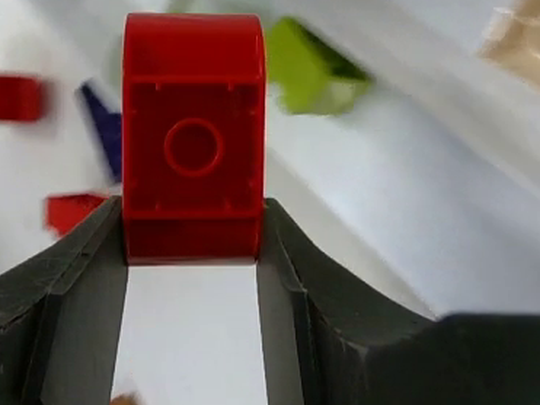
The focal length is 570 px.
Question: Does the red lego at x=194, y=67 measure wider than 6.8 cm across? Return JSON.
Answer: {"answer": false}

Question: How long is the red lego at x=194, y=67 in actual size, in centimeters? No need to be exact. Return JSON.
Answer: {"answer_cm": 5}

